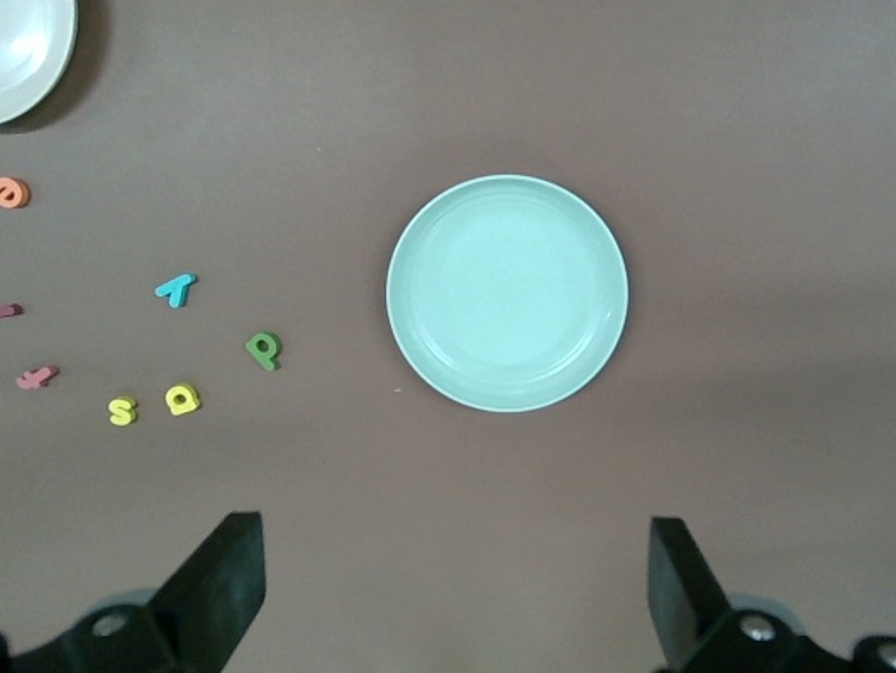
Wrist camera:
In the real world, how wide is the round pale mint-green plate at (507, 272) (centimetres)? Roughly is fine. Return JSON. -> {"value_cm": 20}
